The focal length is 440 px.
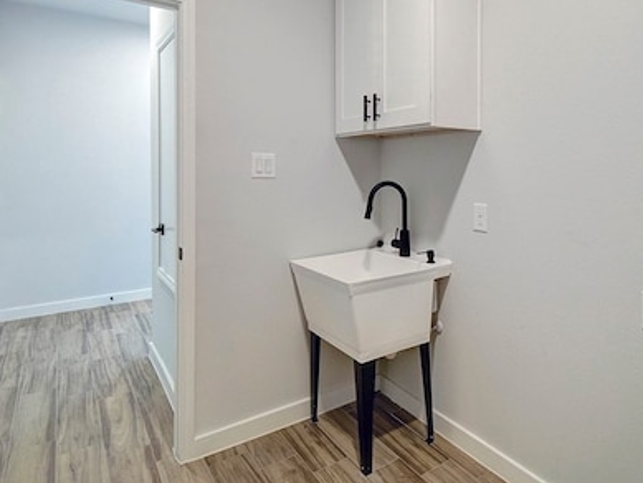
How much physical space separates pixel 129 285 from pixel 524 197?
394cm

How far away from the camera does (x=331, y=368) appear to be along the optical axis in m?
2.41

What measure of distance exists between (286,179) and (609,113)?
137 cm

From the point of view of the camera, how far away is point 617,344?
1422 mm

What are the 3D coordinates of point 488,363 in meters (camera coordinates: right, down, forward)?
(0.73, 0.51, 1.90)

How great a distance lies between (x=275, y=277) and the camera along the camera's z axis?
2184mm

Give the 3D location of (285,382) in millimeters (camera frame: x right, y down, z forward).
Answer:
(-175, 699, 2287)

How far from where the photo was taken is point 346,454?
2.06 meters

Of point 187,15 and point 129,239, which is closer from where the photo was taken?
point 187,15

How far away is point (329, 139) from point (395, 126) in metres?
0.49

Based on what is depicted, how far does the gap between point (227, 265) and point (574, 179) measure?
58.2 inches

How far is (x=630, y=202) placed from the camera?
52.5 inches

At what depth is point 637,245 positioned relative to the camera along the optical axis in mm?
1336

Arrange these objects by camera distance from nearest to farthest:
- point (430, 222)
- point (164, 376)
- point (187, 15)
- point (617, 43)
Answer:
point (617, 43), point (187, 15), point (430, 222), point (164, 376)

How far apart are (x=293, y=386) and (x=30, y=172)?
3.20 m

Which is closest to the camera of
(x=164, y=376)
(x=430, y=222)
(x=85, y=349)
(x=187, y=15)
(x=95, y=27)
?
(x=187, y=15)

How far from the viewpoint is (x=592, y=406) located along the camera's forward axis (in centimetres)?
152

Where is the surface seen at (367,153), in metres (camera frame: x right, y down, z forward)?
(0.26, -0.50, 2.37)

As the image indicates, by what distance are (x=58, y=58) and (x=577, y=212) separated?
432 centimetres

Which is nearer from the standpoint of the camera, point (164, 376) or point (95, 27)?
point (164, 376)

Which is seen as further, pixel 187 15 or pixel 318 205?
pixel 318 205

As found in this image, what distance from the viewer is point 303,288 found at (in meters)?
2.17

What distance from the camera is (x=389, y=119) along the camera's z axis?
1.85m
